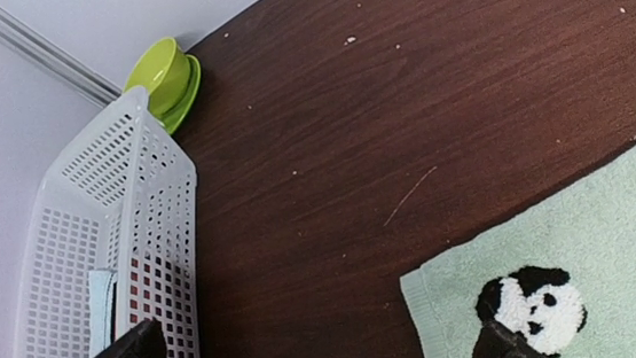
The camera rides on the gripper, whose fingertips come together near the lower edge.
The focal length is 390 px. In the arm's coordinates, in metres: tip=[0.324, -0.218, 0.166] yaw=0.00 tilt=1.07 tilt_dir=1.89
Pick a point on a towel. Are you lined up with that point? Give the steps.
Towel: pixel (572, 274)
Where the gripper would land, going straight down: (444, 353)
Gap right in the image: about 0.084 m
Gap up in the image: about 0.033 m
Image right, in the arm's axes = (cos(yaw), sin(yaw)) = (cos(0.00), sin(0.00)) = (1.000, 0.000)
Image up, in the arm's axes = (-sin(yaw), cos(yaw)) = (0.000, 1.000)
Move = gap right * image right + gap up * image up = 0.084 * (1.000, 0.000) + 0.033 * (0.000, 1.000) = (0.084, 0.033) m
New position = tip + move = (0.324, -0.218) + (0.084, 0.033) = (0.408, -0.185) m
Length of the move = sqrt(0.084^2 + 0.033^2) = 0.090 m
Lined up (within 0.02 m)? 0.090 >= 0.02, so no
